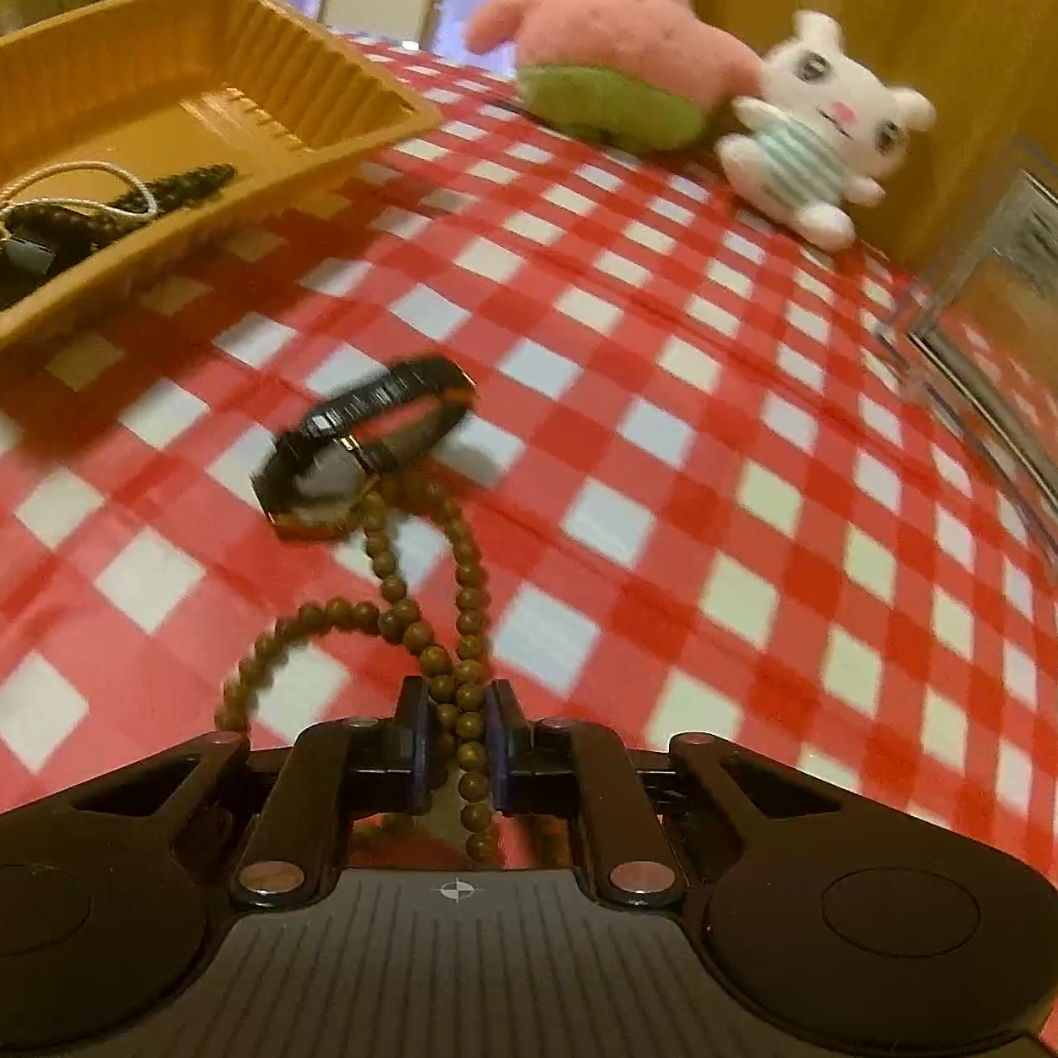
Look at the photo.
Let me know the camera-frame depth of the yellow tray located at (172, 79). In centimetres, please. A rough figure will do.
approximately 29 centimetres

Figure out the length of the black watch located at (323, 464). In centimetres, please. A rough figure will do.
approximately 7 centimetres

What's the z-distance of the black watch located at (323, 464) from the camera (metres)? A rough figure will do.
approximately 0.18 metres

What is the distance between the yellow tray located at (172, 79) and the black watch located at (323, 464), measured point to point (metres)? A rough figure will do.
approximately 0.33 metres

